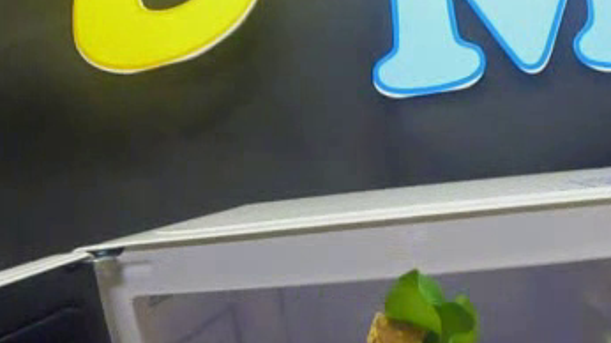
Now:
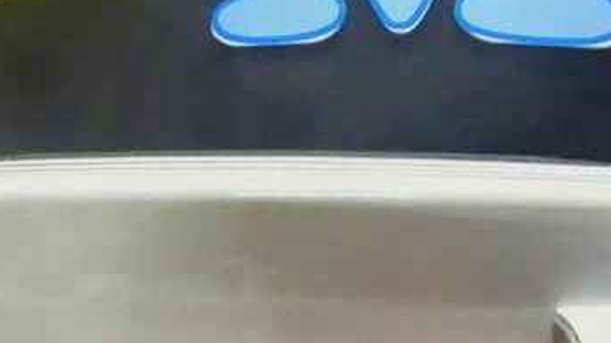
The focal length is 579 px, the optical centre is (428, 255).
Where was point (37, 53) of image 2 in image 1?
[218, 116]
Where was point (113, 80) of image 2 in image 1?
[295, 133]
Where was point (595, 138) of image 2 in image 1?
out of view
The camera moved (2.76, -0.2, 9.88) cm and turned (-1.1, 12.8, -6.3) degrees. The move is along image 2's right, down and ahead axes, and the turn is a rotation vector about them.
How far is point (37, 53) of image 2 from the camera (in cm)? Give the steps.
Match in image 1: (218, 116)
Lens distortion: too large to triangulate
Estimated depth ≈ 39.7 cm
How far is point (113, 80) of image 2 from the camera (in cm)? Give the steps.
Match in image 1: (295, 133)
Lens distortion: too large to triangulate
Estimated depth ≈ 41.3 cm
